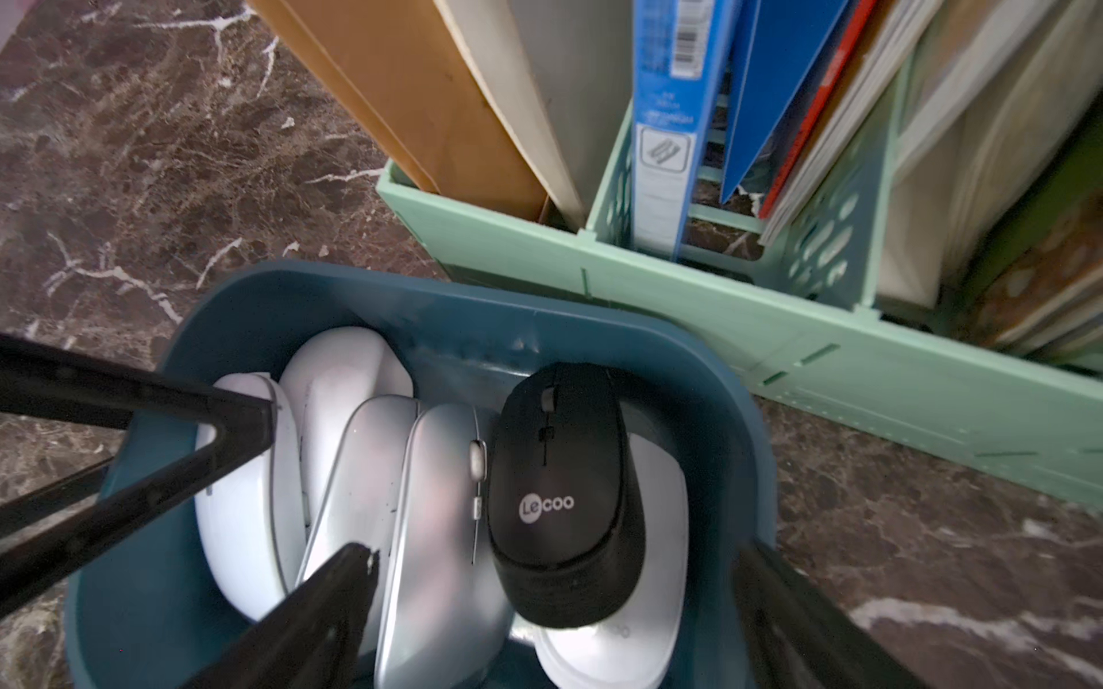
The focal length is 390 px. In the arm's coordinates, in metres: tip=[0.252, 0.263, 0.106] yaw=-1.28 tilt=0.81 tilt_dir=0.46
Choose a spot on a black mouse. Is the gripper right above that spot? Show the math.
Black mouse: at (560, 488)
Where the gripper would land: (566, 548)
Error right in the picture ≈ -0.002 m
Error up in the picture ≈ 0.017 m
Picture right, in the arm's axes = (cos(yaw), sin(yaw)) = (cos(-1.28), sin(-1.28)) = (0.287, -0.958)
Picture up, in the arm's axes = (-sin(yaw), cos(yaw)) = (0.958, 0.287)
Move = error right · picture right + error up · picture up = -0.002 · (0.287, -0.958) + 0.017 · (0.958, 0.287) = (0.016, 0.007) m
Target = tip + move = (0.252, 0.263) + (0.016, 0.007) = (0.268, 0.270) m
Length of the move = √(0.016² + 0.007²) = 0.017 m
Lined up (within 0.02 m)? 0.017 < 0.02, so yes
